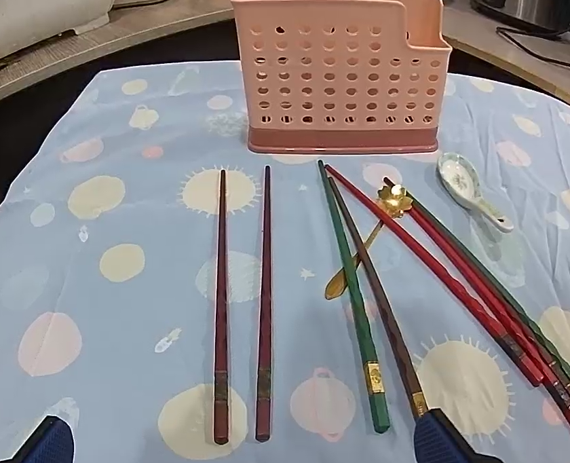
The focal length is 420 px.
Which would the camera see as farther away: the white ceramic spoon located at (471, 191) or the pale blue spotted cloth located at (77, 327)?
the white ceramic spoon
Now determine: the pink perforated holder located at (342, 77) or the spot at pixel (355, 396), which is farther from the camera?
the pink perforated holder located at (342, 77)
When you look at this picture and think about how far things are from the camera, which would you say is nearer, the spot at pixel (452, 140) or the gold spoon located at (358, 253)?
the gold spoon located at (358, 253)
From this vantage point, how far off is the spot at pixel (407, 75)?
about 13.2 in
Say the depth of the spot at pixel (153, 51).
about 24.2 in
